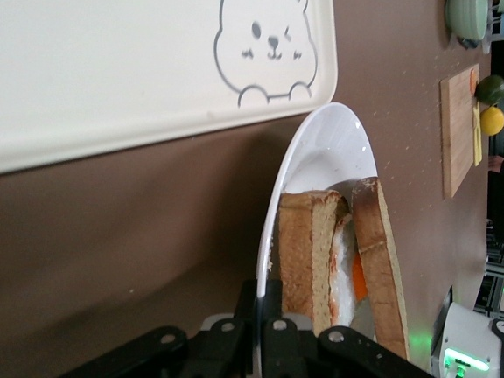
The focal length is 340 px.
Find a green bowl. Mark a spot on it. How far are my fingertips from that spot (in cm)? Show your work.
Where the fingertips would meet: at (261, 300), depth ≈ 16.4 cm
Green bowl: at (467, 1), depth ≈ 60.0 cm
Ahead = object depth - fingertip depth = 60.0 - 16.4 = 43.6 cm
Right of the fingertips ≈ 34.1 cm
Down from the fingertips ≈ -36.7 cm
Distance = √(ahead² + right² + down²) = √(43.6² + 34.1² + (-36.7)²) = 66.4 cm
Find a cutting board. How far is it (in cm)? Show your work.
Pixel: (458, 87)
Opposite edges: (459, 73), (459, 185)
Size in the image = 185 - 73 = 112 px
Physical size ≈ 23.8 cm
Distance = focal length × physical size / size in the image = 340 × 23.8 / 112 = 72.2 cm
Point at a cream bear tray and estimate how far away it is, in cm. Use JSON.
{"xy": [125, 53], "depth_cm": 15.9}
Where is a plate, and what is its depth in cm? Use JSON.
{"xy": [329, 155], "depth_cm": 24.5}
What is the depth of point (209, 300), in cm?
20.3
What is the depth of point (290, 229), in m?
0.164
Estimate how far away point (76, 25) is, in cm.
14.2
